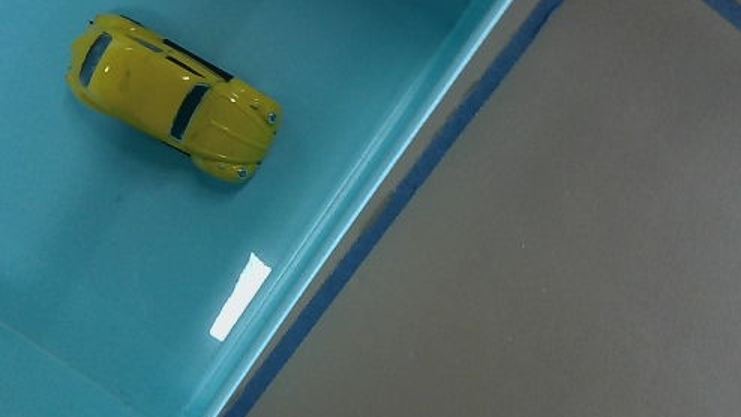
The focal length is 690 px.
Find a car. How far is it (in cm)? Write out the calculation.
Location: (129, 72)
Edge pixels: (76, 42), (267, 151)
Size in the image = √((267 - 76)² + (151 - 42)²) = 220 px
Physical size ≈ 10.5 cm
Distance = focal length · physical size / size in the image = 690 · 10.5 / 220 = 32.9 cm
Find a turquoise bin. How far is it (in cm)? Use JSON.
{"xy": [99, 288], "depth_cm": 37.2}
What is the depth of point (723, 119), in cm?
36.4
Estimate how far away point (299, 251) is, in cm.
36.7
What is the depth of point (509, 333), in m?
0.377
